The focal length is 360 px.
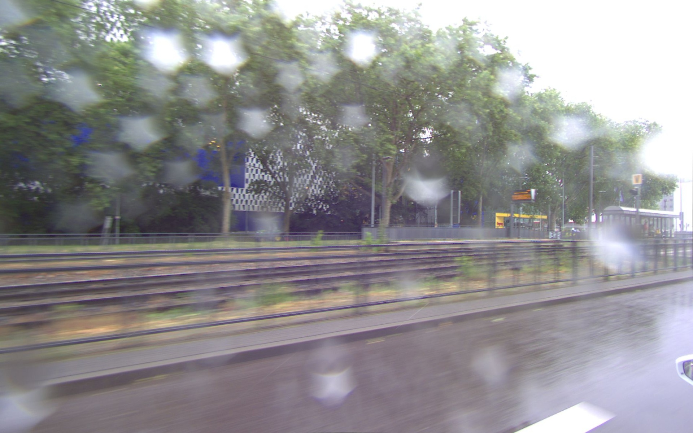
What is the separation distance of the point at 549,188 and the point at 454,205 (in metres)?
23.0

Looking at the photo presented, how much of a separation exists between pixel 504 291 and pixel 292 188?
135ft

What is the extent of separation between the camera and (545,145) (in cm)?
3706

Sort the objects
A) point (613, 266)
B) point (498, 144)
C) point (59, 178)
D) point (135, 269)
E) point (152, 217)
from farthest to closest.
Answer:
1. point (498, 144)
2. point (152, 217)
3. point (59, 178)
4. point (135, 269)
5. point (613, 266)

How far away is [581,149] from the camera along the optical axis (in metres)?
46.6

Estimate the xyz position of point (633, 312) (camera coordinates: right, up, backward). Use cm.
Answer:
(1182, -372, -1474)

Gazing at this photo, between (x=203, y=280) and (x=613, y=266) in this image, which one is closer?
(x=203, y=280)

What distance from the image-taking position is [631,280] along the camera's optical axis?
8387mm

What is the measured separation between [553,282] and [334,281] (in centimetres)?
532

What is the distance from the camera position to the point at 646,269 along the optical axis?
10.0 metres

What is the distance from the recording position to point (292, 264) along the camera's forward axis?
12993 mm

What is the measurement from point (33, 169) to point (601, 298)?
123 ft

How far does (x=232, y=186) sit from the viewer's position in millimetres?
51805

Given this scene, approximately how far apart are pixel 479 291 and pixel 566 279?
9.81 ft

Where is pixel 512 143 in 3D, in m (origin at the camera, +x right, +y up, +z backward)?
(15.46, 6.88, -33.69)

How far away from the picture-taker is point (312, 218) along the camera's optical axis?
44.7m

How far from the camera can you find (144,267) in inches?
455

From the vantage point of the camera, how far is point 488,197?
215ft

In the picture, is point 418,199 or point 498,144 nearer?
point 498,144

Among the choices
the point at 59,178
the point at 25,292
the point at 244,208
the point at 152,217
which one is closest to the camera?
the point at 25,292

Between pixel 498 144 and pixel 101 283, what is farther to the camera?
pixel 498 144

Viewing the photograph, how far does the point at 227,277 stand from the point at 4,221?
27.6m

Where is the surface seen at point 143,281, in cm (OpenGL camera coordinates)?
(-520, -151, -899)
